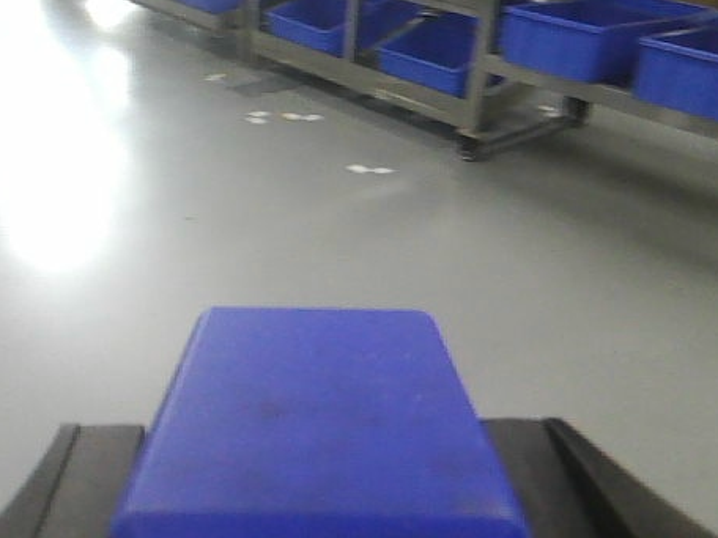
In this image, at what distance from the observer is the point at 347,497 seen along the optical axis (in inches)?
3.32

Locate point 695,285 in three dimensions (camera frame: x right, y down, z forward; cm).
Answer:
(89.2, 4.4, 214.9)

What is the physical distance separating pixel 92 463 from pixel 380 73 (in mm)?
3066

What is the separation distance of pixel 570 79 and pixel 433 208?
565mm

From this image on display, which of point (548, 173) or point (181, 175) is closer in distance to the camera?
point (181, 175)

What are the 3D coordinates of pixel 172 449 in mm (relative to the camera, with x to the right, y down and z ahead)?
(-22, 21, 90)

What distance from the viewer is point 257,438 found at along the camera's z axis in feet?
0.306

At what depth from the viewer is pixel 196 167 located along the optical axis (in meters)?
2.610

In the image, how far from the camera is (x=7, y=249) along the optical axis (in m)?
2.086

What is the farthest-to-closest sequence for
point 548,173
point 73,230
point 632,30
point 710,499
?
point 548,173 → point 632,30 → point 73,230 → point 710,499

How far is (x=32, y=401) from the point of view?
5.192 ft

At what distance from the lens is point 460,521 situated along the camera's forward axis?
8.1 centimetres

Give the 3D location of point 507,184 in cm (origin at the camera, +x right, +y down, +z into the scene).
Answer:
(49.6, -28.3, 264.0)

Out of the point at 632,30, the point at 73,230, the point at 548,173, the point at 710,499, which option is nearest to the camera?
the point at 710,499

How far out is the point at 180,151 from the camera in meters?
2.718

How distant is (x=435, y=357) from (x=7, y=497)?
4.764 ft

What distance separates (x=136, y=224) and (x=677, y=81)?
5.184ft

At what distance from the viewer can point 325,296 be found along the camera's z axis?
6.538ft

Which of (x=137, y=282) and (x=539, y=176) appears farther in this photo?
(x=539, y=176)

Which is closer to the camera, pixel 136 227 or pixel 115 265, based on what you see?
pixel 115 265

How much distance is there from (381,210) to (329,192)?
0.191 metres

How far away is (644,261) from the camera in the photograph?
2.243 meters

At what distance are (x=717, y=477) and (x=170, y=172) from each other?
5.964 ft
